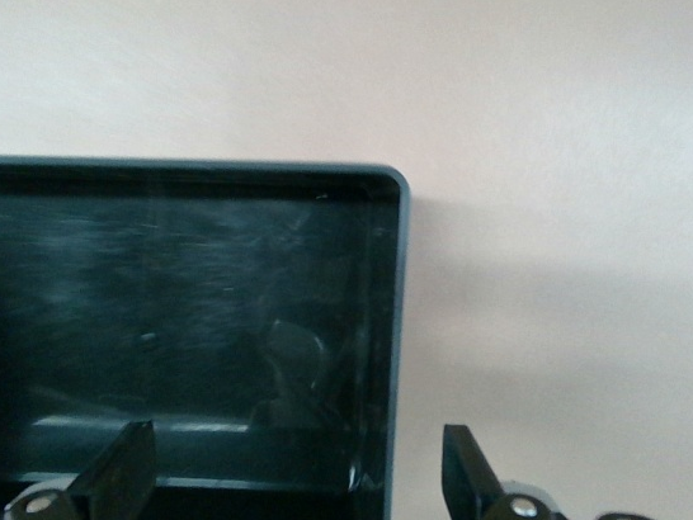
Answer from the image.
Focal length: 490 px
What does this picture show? A dark, glossy tray or bin with a rounded corner sits on a pale surface, with two black gripper fingers reaching in from the bottom edge.
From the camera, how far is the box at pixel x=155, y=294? Seen from the camera, the box at pixel x=155, y=294 lies at a depth of 31.8 centimetres.
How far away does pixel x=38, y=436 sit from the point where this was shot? The picture puts pixel x=38, y=436 at a depth of 33.1 centimetres.
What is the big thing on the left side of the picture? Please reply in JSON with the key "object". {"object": "dark rectangular tray or bin"}
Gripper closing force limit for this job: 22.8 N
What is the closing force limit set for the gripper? The gripper's closing force limit is 22.8 N.
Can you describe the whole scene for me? A dark, shiny rectangular container fills much of the left side of the view, and it looks empty apart from some reflections and small specks. The pale, plain surface around it has soft shadows to the right. Two black gripper fingers with metal screws poke in along the bottom.
